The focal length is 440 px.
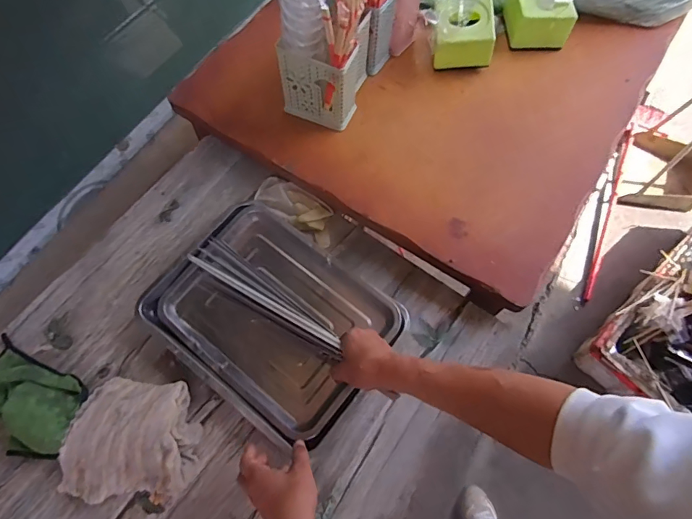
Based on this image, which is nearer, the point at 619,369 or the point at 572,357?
the point at 619,369

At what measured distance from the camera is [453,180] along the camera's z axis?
2.494 ft

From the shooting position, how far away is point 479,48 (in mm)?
831

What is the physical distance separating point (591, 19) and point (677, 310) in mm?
802

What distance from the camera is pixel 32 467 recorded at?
25.53 inches

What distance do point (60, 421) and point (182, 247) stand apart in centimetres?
32.4

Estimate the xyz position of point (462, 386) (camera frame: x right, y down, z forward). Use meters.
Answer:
(0.126, 0.137, 0.475)

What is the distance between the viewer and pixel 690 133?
181.5 centimetres

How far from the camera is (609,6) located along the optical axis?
911mm

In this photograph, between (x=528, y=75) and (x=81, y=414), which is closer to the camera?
(x=81, y=414)

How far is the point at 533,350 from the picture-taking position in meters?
1.391

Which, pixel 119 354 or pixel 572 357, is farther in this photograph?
pixel 572 357

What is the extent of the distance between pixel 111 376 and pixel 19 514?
21.1cm

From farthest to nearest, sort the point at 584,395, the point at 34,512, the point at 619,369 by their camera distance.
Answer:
the point at 619,369
the point at 34,512
the point at 584,395

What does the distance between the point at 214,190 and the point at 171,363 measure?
0.327 metres

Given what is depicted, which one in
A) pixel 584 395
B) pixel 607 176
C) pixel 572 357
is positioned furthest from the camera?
pixel 607 176

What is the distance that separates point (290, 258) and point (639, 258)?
1.301m

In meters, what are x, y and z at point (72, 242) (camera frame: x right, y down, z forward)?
(-0.651, -0.041, 1.064)

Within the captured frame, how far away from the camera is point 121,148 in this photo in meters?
1.159

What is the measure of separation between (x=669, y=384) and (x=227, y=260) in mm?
1218

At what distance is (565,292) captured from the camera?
1.481 metres

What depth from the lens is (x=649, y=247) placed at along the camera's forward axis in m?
1.502

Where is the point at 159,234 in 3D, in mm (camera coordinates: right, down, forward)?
(-335, -45, 802)
